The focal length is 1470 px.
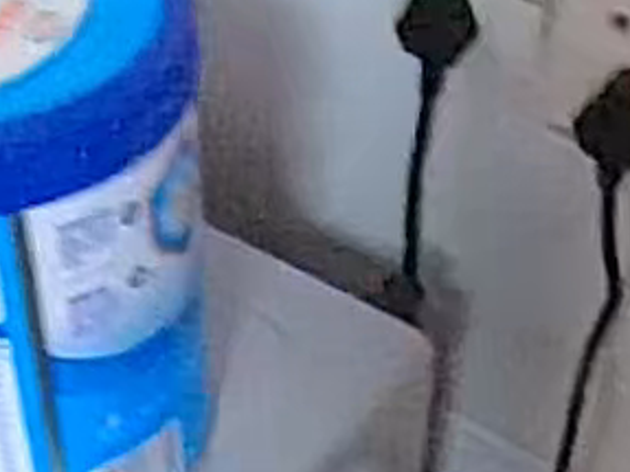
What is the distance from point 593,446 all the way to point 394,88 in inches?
8.02

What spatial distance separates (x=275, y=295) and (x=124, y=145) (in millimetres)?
164

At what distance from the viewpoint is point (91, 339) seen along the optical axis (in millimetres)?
431

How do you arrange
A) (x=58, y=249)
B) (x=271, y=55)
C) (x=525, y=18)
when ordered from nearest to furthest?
(x=58, y=249)
(x=525, y=18)
(x=271, y=55)

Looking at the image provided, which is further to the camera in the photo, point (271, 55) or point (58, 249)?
point (271, 55)

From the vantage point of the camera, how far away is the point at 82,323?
425 millimetres

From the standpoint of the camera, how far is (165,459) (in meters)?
0.490

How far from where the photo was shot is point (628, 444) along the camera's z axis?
0.721 meters

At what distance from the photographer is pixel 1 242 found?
396 millimetres

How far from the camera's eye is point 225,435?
523 millimetres

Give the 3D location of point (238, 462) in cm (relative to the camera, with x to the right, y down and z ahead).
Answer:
(-2.7, 7.9, 51.5)

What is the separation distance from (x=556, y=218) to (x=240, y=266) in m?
0.170

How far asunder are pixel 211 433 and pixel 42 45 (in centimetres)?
17.4

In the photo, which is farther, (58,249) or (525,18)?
(525,18)

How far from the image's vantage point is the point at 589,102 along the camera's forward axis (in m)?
0.579

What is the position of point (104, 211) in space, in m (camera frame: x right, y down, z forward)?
(-0.059, -0.007, 0.409)

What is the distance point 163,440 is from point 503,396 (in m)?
0.284

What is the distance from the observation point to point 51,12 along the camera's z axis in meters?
0.421

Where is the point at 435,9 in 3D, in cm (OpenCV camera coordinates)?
(4.9, -9.3, 61.8)

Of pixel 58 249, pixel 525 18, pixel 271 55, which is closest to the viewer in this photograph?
pixel 58 249

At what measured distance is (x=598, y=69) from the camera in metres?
0.575

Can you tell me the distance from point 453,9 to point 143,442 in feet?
0.782
